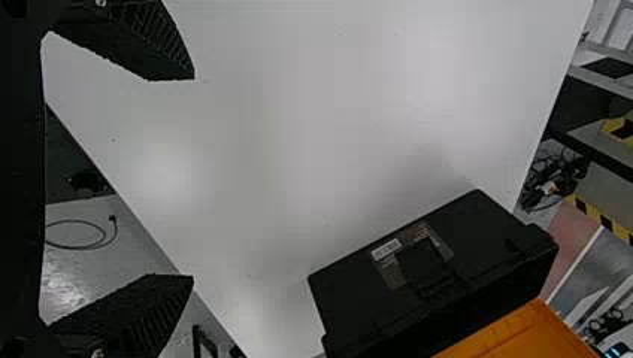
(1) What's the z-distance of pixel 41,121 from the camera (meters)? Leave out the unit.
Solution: 0.089
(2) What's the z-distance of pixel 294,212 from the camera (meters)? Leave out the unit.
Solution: 0.435
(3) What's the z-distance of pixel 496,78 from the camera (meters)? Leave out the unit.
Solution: 0.416
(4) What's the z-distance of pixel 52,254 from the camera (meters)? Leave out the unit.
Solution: 1.200
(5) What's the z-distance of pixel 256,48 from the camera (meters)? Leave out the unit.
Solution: 0.291
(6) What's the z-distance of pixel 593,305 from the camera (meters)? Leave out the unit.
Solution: 5.295
